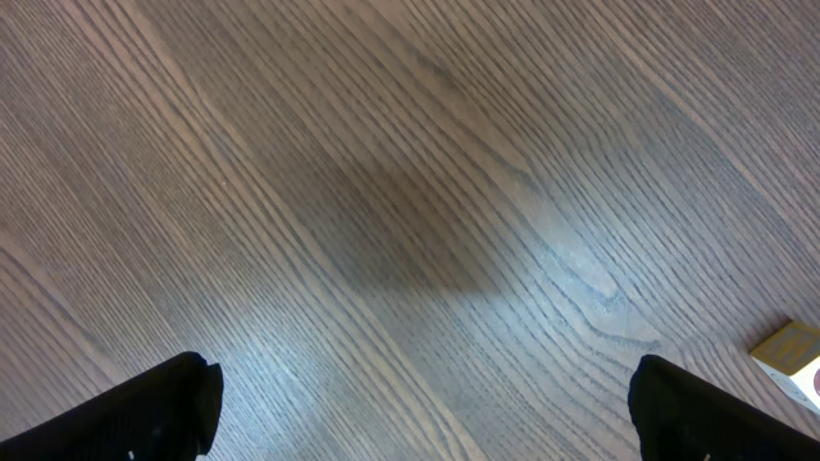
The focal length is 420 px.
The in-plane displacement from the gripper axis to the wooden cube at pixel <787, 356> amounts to 7.5 inches to the right and 3.0 inches down.
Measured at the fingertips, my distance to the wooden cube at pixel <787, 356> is 8.8 inches.
